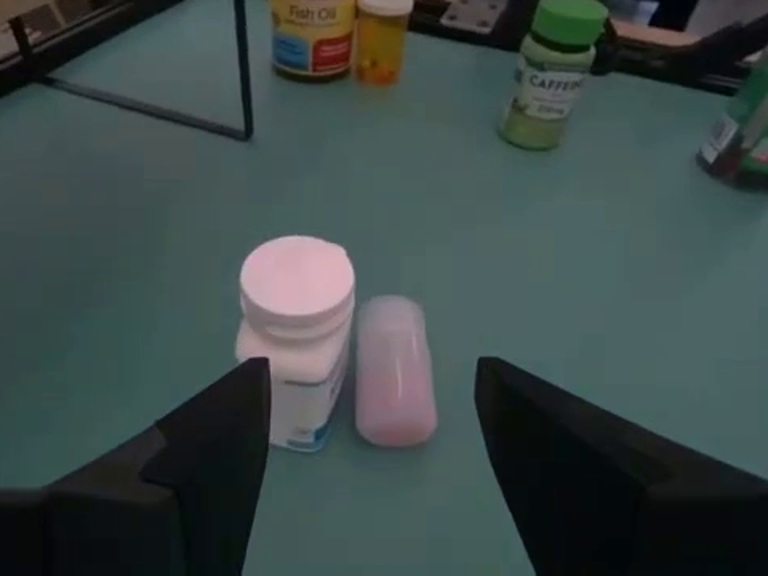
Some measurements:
Measured side to side, is the small pinkish bottle near 394,372 larger than 3 in?
No

Estimate the distance from the camera to the small pinkish bottle near 394,372. Round it.
About 8 in

Need depth of the upright white-capped medicine bottle near 296,335 from the camera. Round it.
About 7 in

From the image, estimate how long the small pinkish bottle near 394,372 really is. Round it.
About 3 in

